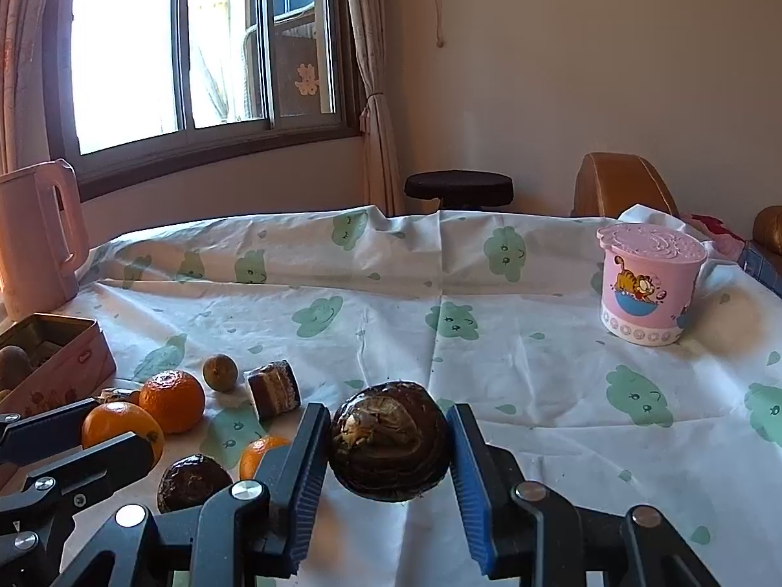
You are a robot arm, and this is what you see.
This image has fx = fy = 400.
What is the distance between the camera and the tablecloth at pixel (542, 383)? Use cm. 26.0 centimetres.
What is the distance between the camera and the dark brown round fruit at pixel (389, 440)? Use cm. 10.1 centimetres.
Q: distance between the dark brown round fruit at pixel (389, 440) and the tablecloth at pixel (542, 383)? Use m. roughly 0.193 metres
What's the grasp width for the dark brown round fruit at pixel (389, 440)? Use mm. Looks like 35 millimetres.
